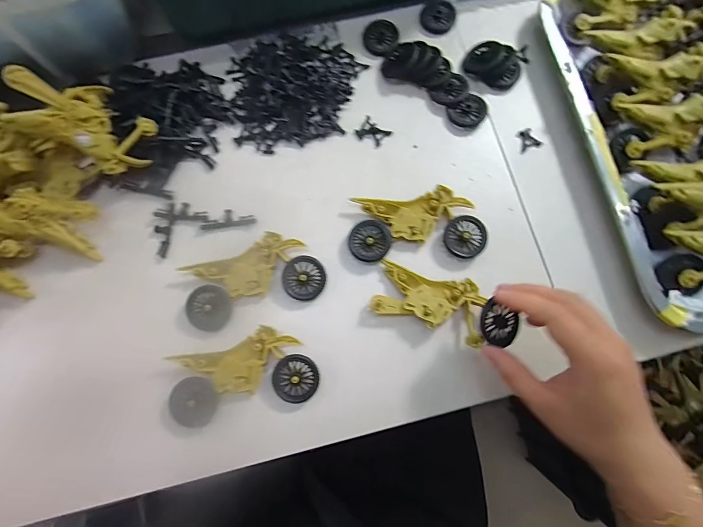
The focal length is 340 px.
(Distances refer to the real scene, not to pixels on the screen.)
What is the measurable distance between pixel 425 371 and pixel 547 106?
284mm

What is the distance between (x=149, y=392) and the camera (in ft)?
0.917

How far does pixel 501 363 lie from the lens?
0.237 meters

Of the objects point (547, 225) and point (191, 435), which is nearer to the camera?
point (191, 435)

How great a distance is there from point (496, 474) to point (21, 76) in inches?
51.00

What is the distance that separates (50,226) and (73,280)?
50 millimetres

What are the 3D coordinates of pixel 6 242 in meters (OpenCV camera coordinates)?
(-0.286, -0.018, 0.282)

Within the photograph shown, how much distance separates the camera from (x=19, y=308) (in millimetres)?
297

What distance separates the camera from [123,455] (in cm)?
26.8

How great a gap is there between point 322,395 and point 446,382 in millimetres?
104

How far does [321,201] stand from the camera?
12.55 inches

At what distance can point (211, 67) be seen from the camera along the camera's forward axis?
1.098 ft

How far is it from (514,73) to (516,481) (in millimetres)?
1083

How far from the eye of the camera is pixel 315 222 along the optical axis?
31.3cm

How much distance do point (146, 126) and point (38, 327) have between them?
19.8cm

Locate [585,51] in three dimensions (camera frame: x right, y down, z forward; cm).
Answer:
(23.2, -21.1, 33.8)

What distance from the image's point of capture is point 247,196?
316 millimetres

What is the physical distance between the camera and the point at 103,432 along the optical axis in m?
0.276

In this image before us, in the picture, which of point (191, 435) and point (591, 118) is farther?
point (591, 118)

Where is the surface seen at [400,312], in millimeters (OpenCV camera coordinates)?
(41, 41, 285)
